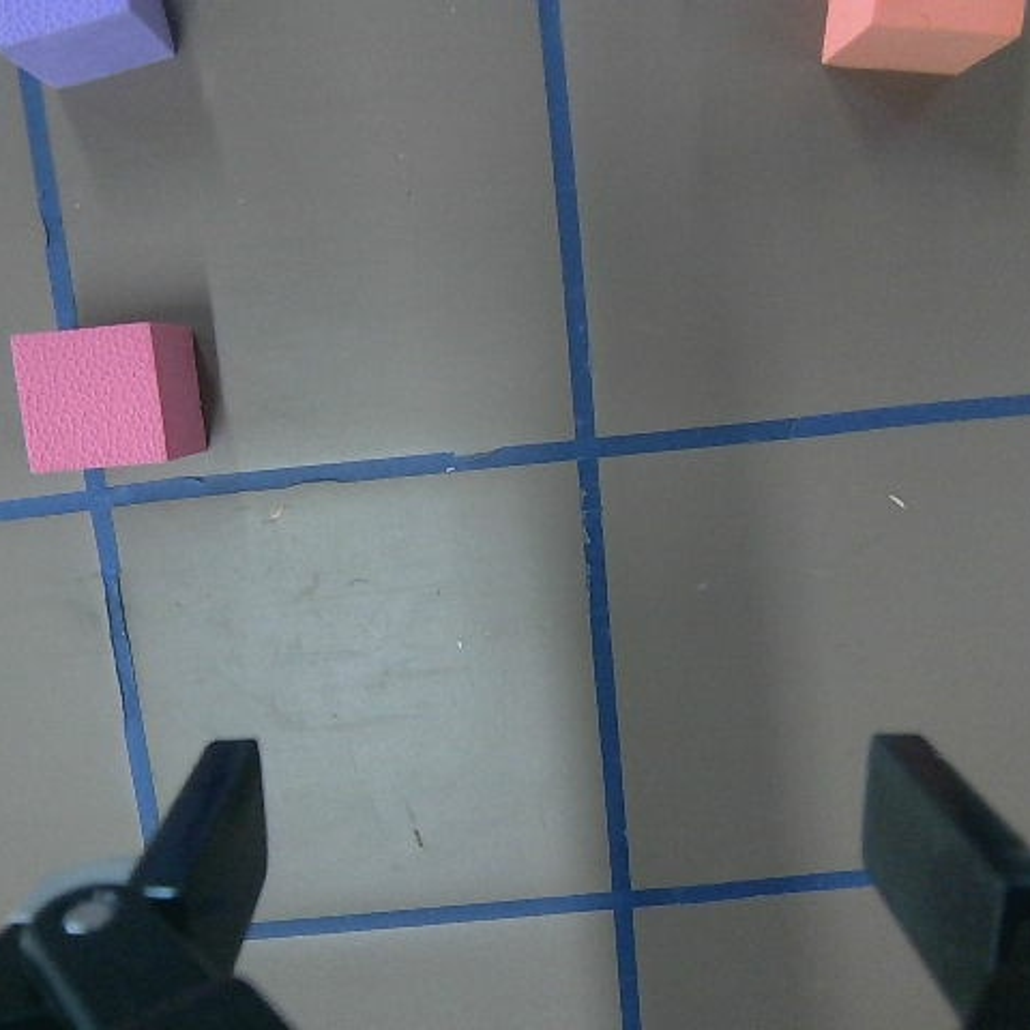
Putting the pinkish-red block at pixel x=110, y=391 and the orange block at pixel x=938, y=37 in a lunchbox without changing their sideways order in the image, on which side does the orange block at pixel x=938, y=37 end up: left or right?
Right
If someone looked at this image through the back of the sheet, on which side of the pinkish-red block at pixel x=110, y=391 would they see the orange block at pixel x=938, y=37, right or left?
Left
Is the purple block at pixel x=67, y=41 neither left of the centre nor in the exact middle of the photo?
No
